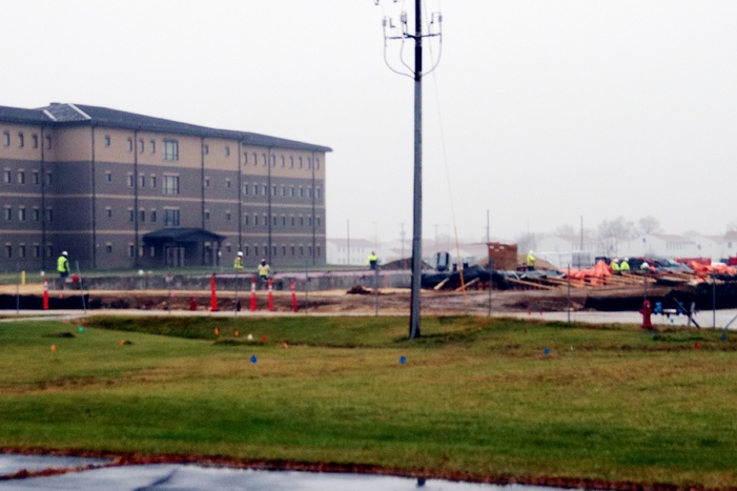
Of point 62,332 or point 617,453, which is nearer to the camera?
point 617,453

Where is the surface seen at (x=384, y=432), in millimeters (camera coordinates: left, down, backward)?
(-210, 2491, -16544)

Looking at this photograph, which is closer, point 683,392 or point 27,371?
point 683,392

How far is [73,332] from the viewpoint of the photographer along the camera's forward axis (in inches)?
1538

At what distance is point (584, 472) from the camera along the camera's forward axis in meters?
13.1

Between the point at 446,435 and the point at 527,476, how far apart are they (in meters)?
3.32

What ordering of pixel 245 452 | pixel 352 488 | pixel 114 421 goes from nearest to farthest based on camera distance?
pixel 352 488
pixel 245 452
pixel 114 421

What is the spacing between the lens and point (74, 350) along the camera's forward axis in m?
33.1

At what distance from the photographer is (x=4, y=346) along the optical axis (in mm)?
34590

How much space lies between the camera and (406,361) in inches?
1132

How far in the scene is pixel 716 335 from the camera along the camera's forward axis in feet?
110

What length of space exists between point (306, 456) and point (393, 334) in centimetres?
2433

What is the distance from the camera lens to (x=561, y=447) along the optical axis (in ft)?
49.2

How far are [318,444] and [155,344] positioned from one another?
2077cm

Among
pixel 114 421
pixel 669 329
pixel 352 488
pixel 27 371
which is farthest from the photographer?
pixel 669 329

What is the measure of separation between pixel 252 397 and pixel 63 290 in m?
45.8

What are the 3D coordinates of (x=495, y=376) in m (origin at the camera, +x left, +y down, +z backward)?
(-2.42, 2.50, -23.71)

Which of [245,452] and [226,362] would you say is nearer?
[245,452]

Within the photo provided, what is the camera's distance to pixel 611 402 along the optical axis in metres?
19.2

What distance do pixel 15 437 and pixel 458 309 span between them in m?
34.7

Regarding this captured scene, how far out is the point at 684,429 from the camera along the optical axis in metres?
16.2

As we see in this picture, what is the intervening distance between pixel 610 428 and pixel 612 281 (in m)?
54.8

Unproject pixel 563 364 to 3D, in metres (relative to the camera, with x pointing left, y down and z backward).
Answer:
(-4.10, 2.51, -26.28)
